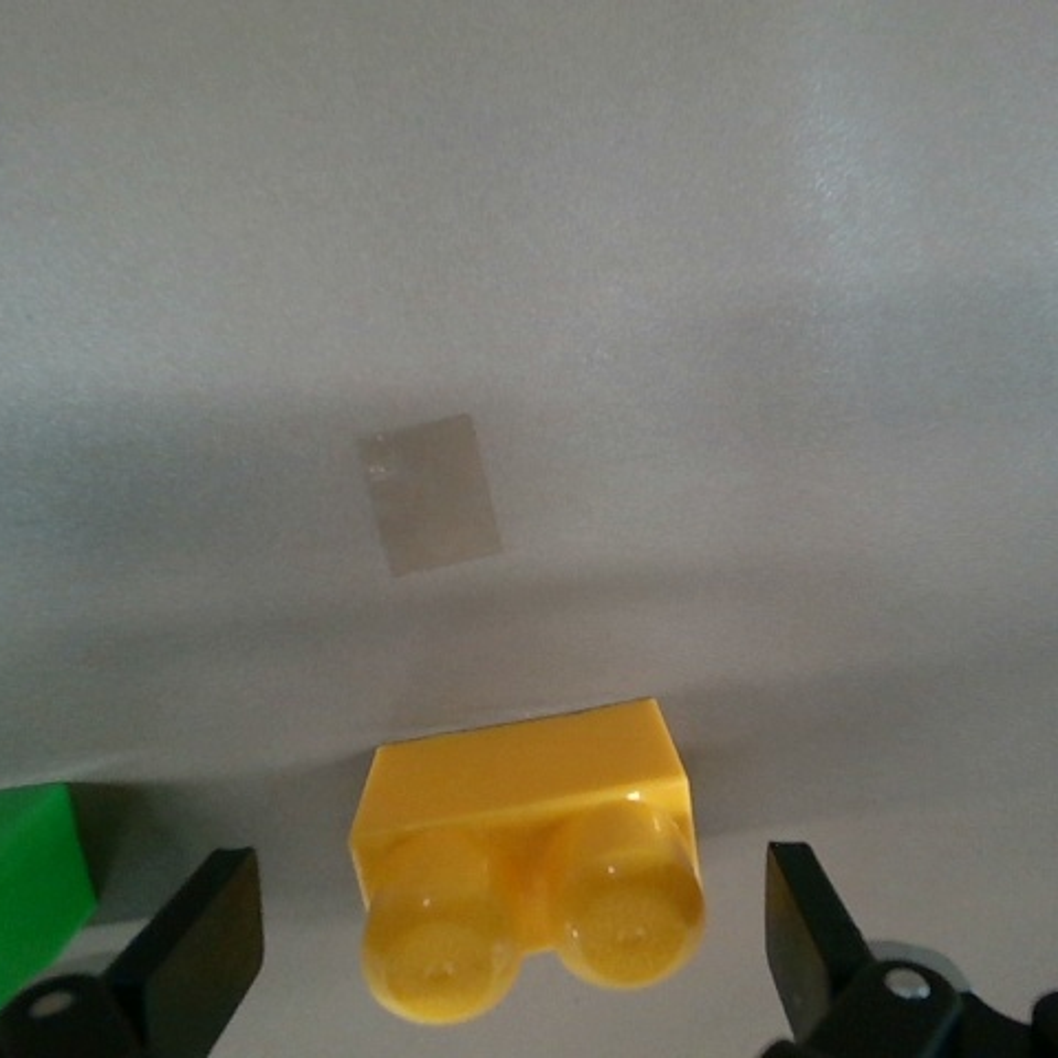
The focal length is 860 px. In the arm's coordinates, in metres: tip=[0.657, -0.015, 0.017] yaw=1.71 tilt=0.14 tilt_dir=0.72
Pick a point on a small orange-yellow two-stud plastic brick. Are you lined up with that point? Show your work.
Small orange-yellow two-stud plastic brick: pixel (508, 843)
Going straight down, the gripper lands at: (517, 861)
Offset right in the picture ≈ -0.001 m
Offset up in the picture ≈ 0.006 m
Picture right, in the arm's axes = (cos(yaw), sin(yaw)) = (cos(1.71), sin(1.71)) = (-0.139, 0.990)
Picture up, in the arm's axes = (-sin(yaw), cos(yaw)) = (-0.990, -0.139)
Move = offset right × picture right + offset up × picture up = -0.001 × (-0.139, 0.990) + 0.006 × (-0.990, -0.139) = (-0.006, -0.002) m
Goal = tip + move = (0.657, -0.015) + (-0.006, -0.002) = (0.651, -0.017) m
Length of the move = √((-0.006)² + (-0.002)²) = 0.006 m
Lined up (within 0.02 m)? 0.006 < 0.02, so yes
